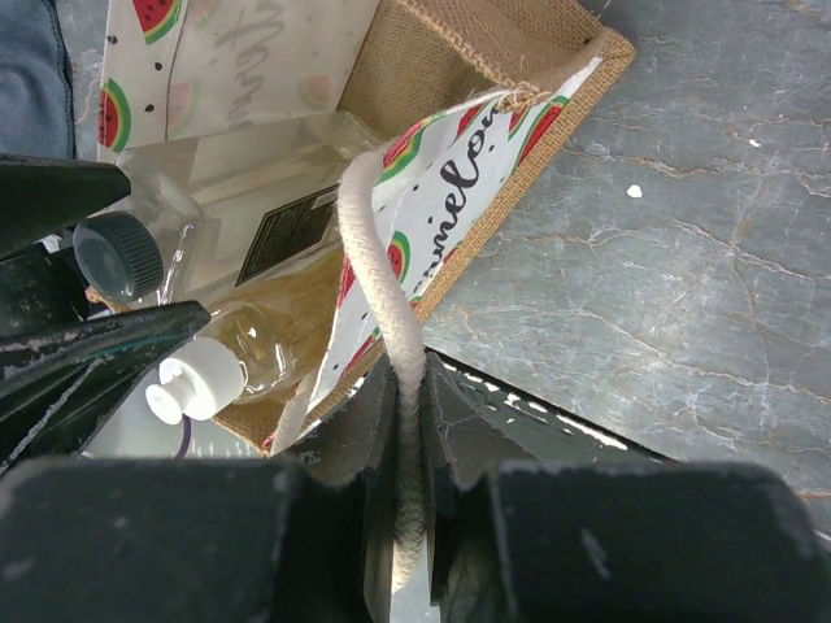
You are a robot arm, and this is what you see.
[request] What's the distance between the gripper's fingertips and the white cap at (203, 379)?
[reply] 9.6 centimetres
